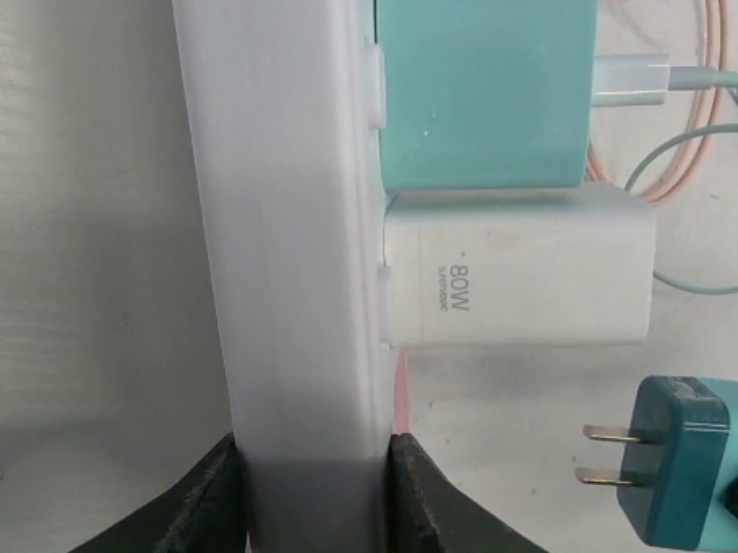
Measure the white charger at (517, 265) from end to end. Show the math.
Physical size ≈ 5.5 cm
Edge pixels: (388, 268), (652, 262)
Apparent size = √((652 − 388)² + (268 − 262)²) = 264 px
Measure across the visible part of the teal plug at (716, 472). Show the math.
Physical size ≈ 4.4 cm
Edge pixels: (710, 550), (725, 382)
Apparent size = √((725 − 710)² + (550 − 382)²) = 169 px
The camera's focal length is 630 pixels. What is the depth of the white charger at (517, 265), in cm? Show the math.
Depth = focal length × physical size / apparent size = 630 × 5.5 / 264 = 13.1 cm
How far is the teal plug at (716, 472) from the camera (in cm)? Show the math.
Depth = focal length × physical size / apparent size = 630 × 4.4 / 169 = 16.4 cm
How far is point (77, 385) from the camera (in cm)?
15.5
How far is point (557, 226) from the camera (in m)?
0.128
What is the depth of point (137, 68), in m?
0.148
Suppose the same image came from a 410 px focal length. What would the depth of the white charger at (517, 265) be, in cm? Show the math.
Depth = focal length × physical size / apparent size = 410 × 5.5 / 264 = 8.5 cm
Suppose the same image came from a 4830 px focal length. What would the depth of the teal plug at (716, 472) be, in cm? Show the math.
Depth = focal length × physical size / apparent size = 4830 × 4.4 / 169 = 125.8 cm
